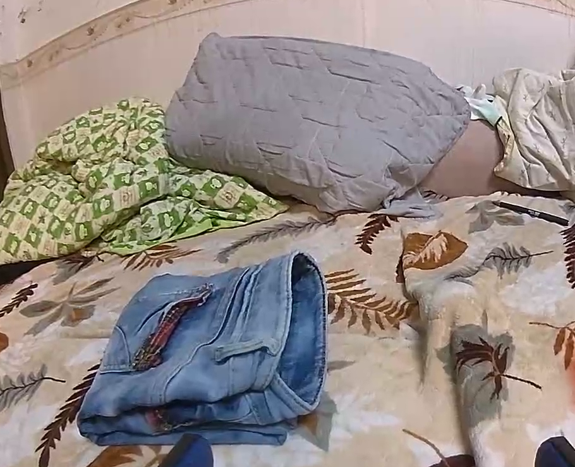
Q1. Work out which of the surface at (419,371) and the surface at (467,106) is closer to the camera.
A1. surface at (419,371)

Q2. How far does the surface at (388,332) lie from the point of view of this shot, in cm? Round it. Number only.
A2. 39

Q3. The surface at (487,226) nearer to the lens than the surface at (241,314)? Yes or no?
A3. no

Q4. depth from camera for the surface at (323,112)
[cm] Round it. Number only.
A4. 70

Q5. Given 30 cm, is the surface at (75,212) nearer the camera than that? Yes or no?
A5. no

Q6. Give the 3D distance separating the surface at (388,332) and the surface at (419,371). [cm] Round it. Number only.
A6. 7

